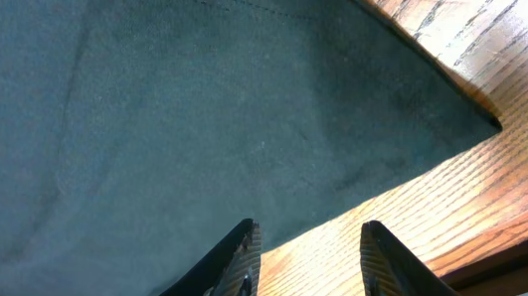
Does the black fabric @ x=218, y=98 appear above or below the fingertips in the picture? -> Above.
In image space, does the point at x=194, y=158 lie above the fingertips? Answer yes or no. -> Yes.
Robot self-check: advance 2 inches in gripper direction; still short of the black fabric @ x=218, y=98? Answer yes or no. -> Yes.
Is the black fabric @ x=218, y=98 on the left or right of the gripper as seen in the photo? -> Left.
